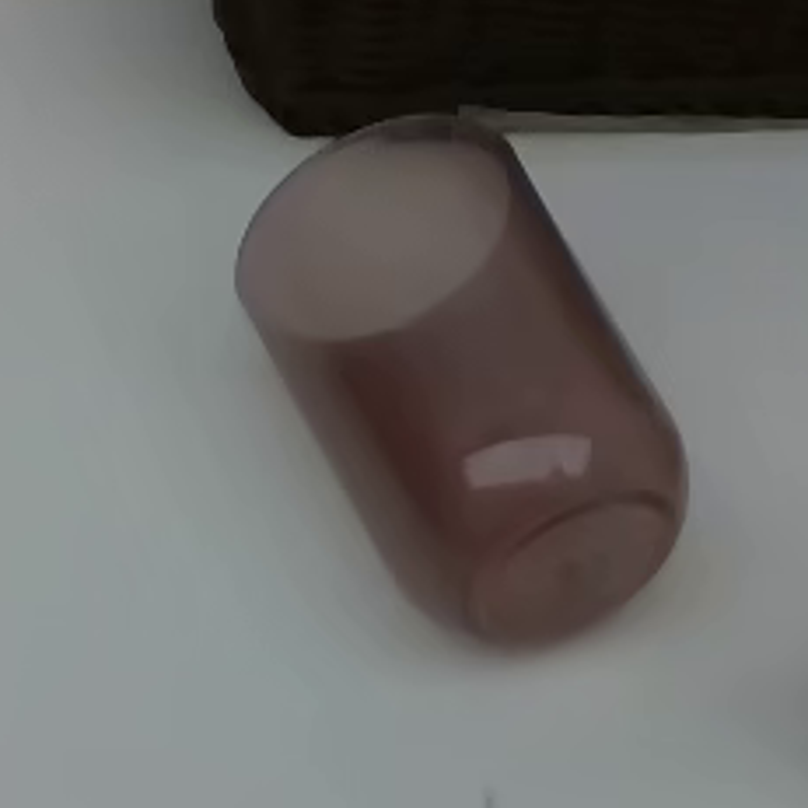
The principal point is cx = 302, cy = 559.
Could you estimate the x, y, z coordinates of the mauve cup relative to the camera? I'd like them in millimetres, and the axes are x right, y down, z forward. -> (31, -33, 408)
